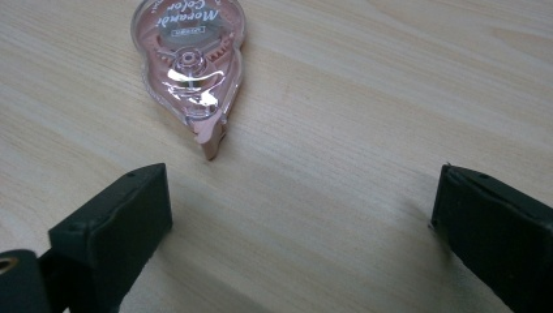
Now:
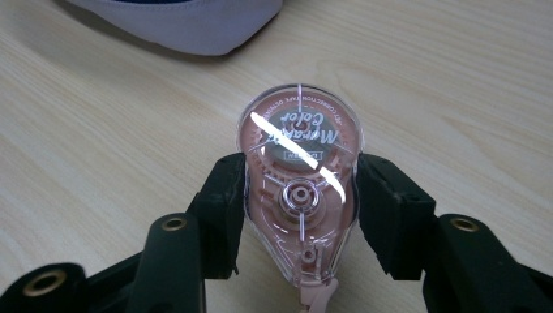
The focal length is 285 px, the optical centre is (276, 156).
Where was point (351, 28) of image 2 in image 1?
out of view
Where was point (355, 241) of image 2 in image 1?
[238, 80]
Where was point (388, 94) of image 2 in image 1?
out of view
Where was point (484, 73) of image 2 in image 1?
out of view
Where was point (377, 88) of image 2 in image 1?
out of view
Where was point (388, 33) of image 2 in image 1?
out of view
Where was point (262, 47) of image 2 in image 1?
out of view
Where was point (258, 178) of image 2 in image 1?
moved
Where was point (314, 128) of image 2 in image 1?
moved
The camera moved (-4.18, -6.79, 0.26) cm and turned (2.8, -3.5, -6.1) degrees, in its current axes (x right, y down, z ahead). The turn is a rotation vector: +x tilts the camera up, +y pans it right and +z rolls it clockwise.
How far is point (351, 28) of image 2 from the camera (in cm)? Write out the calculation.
Same point in image 1: out of view, so can't triangulate
Depth by eye ≈ 20.5 cm
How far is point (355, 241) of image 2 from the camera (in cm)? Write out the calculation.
Same point in image 1: (238, 80)
Lens distortion: small
Without the rotation = (238, 80) rotated by (-2.8, 3.5, 6.1) degrees = (263, 92)
Parallax in y = 92 − 241 = -149 px
Pixels from centre = 92 − 156 = -64 px
Depth = (focal length × move down − pixels from centre × move ahead) / parallax = (285 × (-6.79) − (-64) × 0.26) / (-149) = (-1935.15 − (-16.64)) / (-149) = -1918.51 / (-149) = 12.9 cm
